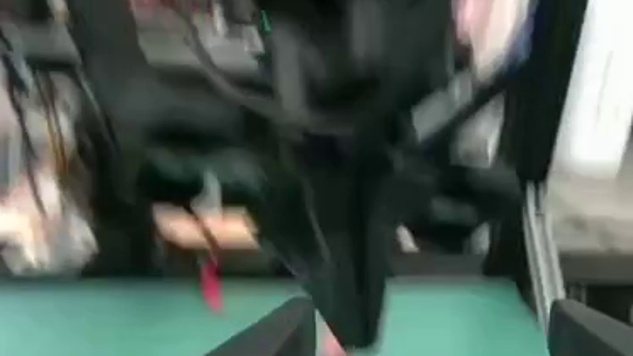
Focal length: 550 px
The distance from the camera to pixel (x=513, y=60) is 46.2 cm.
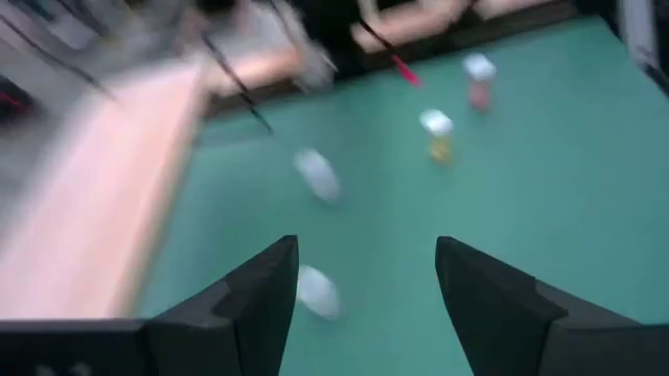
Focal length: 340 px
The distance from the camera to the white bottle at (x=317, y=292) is 34.3 cm.
